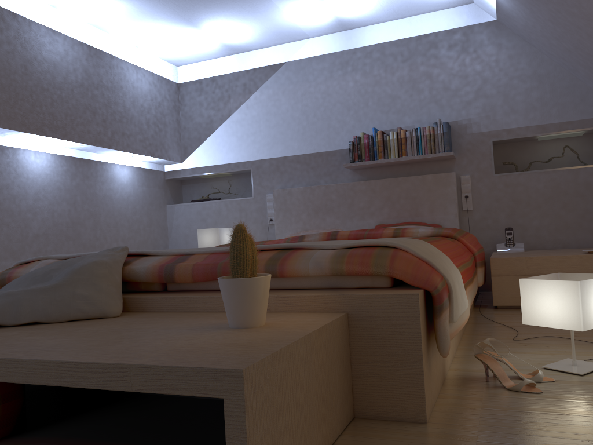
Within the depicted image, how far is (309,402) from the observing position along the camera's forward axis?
1182mm

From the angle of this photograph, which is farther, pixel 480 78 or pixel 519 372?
pixel 480 78

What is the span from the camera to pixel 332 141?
4.70m

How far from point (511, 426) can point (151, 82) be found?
4.49 meters

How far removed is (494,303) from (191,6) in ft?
10.2

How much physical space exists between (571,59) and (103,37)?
12.2 feet

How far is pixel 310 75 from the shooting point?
189 inches

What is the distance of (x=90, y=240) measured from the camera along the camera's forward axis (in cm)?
438

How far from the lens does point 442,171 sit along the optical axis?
14.2 ft

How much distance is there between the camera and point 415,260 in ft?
5.12

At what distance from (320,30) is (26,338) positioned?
13.0 feet

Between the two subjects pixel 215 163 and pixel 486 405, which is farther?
pixel 215 163

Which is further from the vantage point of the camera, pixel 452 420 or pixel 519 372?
pixel 519 372

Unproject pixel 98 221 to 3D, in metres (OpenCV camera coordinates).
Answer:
(-1.73, -0.01, 4.47)

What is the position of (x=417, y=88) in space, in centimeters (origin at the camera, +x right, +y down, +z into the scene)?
(104, -115, 442)

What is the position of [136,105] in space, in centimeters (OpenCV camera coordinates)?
(-147, -108, 472)

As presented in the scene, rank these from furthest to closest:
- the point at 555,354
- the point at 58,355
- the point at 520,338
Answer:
the point at 520,338 > the point at 555,354 > the point at 58,355

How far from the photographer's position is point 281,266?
1.68 metres

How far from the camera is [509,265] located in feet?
10.7

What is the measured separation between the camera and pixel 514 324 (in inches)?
109

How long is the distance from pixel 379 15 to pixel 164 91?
86.8 inches

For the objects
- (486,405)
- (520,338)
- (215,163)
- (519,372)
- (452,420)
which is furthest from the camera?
(215,163)

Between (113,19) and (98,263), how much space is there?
3.09m
